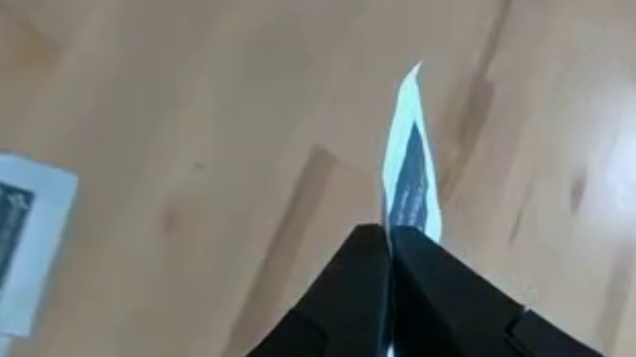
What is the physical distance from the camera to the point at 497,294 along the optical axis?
0.260 ft

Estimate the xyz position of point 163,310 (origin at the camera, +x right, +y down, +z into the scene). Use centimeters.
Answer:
(-4.8, 4.1, 21.2)

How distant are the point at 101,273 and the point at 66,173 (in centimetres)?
3.2

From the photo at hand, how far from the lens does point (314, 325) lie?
0.236 ft

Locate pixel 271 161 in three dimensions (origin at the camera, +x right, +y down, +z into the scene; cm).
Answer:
(-1.6, -0.6, 23.2)

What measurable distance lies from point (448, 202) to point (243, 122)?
9.0 cm

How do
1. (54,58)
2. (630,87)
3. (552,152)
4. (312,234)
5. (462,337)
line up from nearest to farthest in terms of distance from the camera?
(462,337)
(54,58)
(312,234)
(552,152)
(630,87)

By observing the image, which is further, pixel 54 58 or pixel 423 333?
pixel 54 58

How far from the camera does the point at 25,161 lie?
0.645 ft

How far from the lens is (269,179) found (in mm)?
231

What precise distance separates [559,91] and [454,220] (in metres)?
0.084

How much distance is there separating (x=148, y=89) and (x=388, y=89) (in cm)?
9.1

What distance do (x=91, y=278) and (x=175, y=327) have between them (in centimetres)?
3.0

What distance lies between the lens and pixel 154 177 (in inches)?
8.41

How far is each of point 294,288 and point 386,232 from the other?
0.442 ft

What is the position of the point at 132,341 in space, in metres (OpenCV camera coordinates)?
(-0.056, 0.049, 0.208)

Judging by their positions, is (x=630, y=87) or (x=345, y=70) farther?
(x=630, y=87)

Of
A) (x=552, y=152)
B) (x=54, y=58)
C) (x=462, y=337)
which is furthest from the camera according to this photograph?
(x=552, y=152)

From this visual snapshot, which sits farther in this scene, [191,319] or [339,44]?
[339,44]

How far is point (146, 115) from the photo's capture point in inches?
8.40

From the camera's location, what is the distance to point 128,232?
0.209 m

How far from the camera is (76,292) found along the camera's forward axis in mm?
201

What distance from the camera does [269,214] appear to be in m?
0.231
